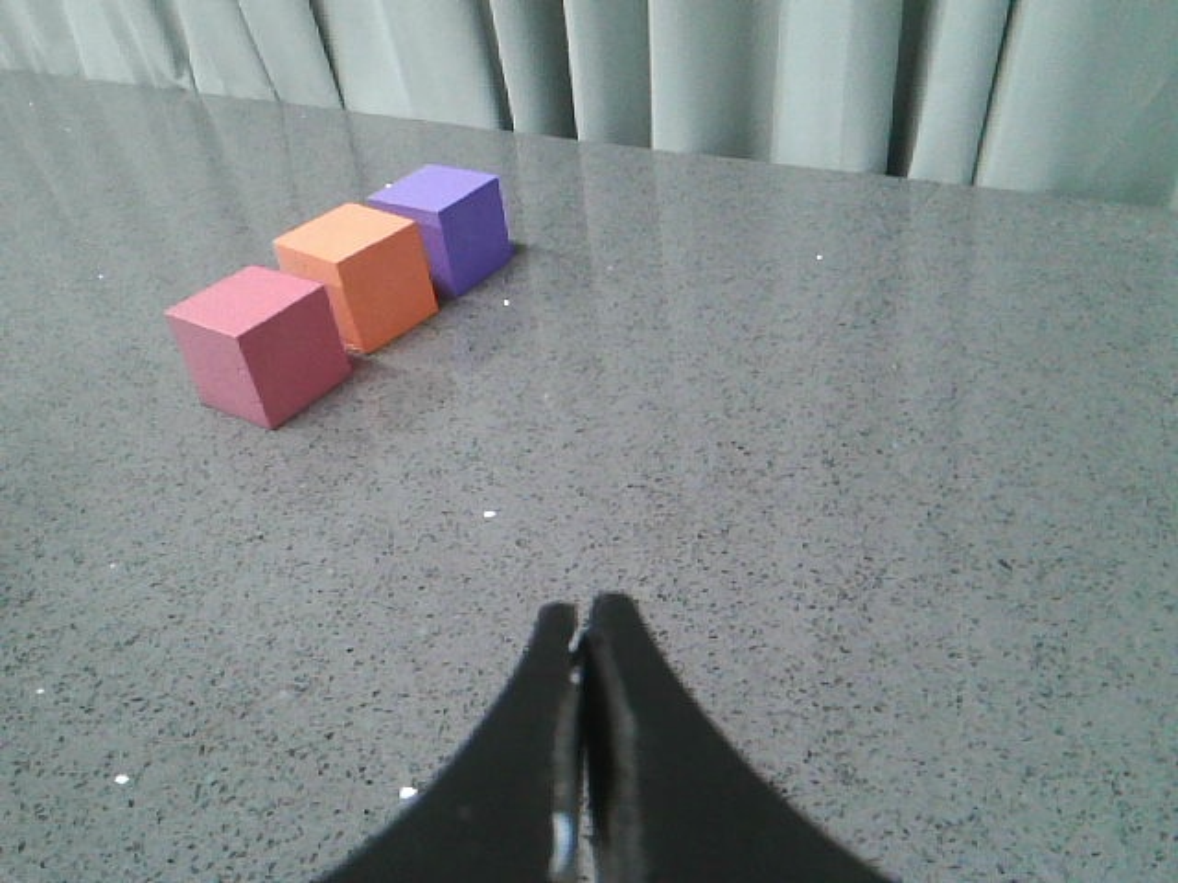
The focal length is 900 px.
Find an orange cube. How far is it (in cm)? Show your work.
Pixel: (365, 252)
Edges: (330, 210), (394, 337)
Apparent size = √((394 − 330)² + (337 − 210)²) = 142 px
Actual size ≈ 8.6 cm
Depth = focal length × actual size ÷ apparent size = 900 × 8.6 ÷ 142 = 54.5 cm
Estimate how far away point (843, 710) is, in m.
0.310
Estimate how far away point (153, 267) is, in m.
0.667
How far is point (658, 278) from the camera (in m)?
0.574
